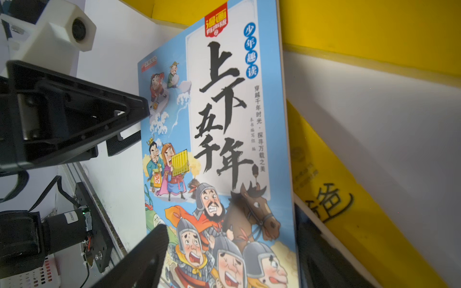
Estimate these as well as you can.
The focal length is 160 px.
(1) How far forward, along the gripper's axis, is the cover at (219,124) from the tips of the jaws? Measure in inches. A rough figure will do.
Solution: Something like 2 in.
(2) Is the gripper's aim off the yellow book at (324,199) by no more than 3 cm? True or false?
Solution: False
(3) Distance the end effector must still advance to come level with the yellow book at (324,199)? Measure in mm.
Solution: Around 10 mm forward.
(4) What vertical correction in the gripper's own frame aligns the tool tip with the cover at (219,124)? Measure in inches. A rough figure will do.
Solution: Move 2 in up.
